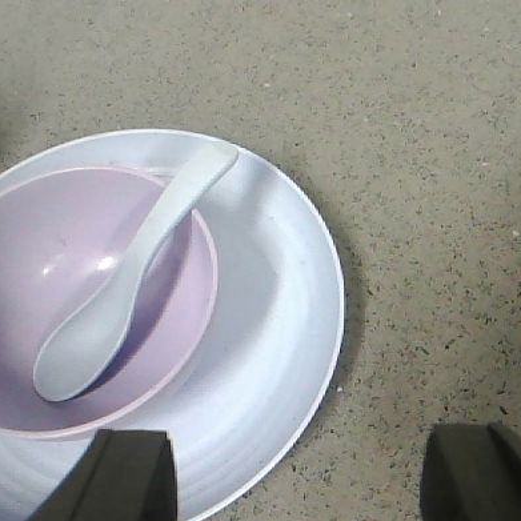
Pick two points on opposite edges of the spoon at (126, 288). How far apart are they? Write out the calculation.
True span ≈ 15.1 cm
Edges: (42, 396), (236, 149)
Span in pixels = √((236 − 42)² + (396 − 149)²) = 314 px
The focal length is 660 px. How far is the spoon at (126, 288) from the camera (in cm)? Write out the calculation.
Depth = focal length × true span / span in pixels = 660 × 15.1 / 314 = 31.7 cm
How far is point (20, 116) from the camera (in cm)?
43.4
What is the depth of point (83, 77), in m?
0.448
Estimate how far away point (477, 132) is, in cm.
40.1
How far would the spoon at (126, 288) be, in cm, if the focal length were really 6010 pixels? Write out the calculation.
Depth = focal length × true span / span in pixels = 6010 × 15.1 / 314 = 289.0 cm
